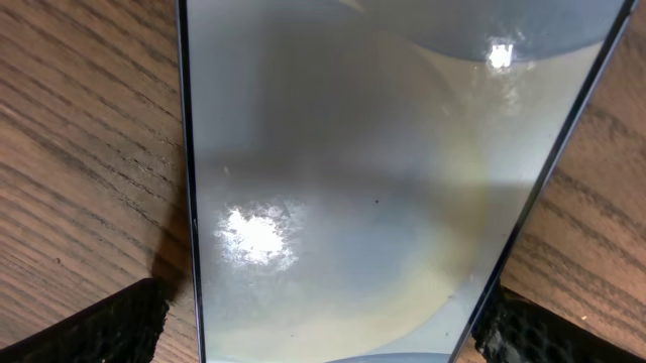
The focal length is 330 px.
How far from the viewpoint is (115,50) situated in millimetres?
67

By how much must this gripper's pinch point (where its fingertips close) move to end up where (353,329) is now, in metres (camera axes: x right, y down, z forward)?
(0.010, 0.011, 0.004)

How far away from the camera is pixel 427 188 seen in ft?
0.26

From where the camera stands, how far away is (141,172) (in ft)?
0.26

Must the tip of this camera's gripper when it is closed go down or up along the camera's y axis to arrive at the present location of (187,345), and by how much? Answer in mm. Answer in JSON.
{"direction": "down", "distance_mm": 21}

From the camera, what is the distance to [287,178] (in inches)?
3.07

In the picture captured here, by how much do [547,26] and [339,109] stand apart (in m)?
0.04

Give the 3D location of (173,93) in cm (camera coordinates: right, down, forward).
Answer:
(-3.3, -1.9, 7.1)

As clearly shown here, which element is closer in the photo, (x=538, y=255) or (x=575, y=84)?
(x=575, y=84)

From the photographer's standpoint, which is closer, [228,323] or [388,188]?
[388,188]

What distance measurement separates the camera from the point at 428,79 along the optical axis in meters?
0.07

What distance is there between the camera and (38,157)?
79 mm

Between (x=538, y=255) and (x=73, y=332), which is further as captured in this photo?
(x=538, y=255)

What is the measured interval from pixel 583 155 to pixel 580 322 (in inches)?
2.26

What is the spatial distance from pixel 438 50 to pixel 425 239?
0.149 ft

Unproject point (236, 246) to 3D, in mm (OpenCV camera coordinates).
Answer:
(-23, 17, 87)

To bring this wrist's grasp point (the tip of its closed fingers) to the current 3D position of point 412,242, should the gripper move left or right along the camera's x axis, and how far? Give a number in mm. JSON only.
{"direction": "right", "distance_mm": 24}

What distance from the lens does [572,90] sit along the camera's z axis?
0.223ft

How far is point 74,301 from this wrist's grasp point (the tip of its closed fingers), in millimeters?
77

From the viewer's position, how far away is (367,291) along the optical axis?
0.09m

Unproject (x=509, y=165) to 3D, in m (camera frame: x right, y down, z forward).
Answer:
(0.043, -0.004, 0.075)

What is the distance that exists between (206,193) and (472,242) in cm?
6.9

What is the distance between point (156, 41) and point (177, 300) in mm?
73

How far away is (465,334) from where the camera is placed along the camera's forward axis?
0.329 feet

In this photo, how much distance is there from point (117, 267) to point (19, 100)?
0.160 ft
